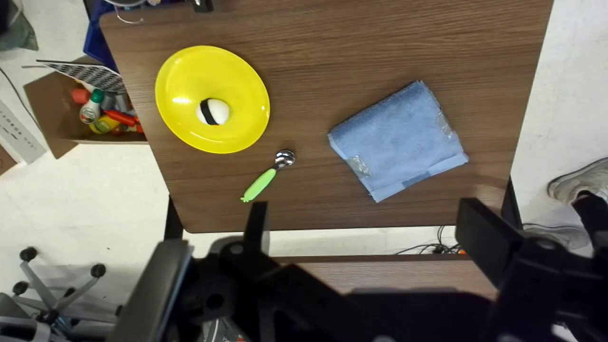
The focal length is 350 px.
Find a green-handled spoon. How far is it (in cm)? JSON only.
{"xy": [260, 185], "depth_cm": 67.6}
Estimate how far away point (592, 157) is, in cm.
139.4
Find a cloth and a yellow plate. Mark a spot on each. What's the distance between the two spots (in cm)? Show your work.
Cloth: pixel (399, 137), depth ≈ 57.2 cm
Yellow plate: pixel (213, 137), depth ≈ 62.7 cm
Difference in the image plane ≈ 31.9 cm
Depth difference = 62.7 - 57.2 = 5.5 cm
Total distance = √(difference in the image plane² + depth difference²) = √(31.9² + 5.5²) = 32.4 cm
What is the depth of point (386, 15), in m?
0.490
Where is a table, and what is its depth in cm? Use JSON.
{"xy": [308, 42], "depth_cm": 52.2}
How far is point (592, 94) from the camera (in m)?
1.242
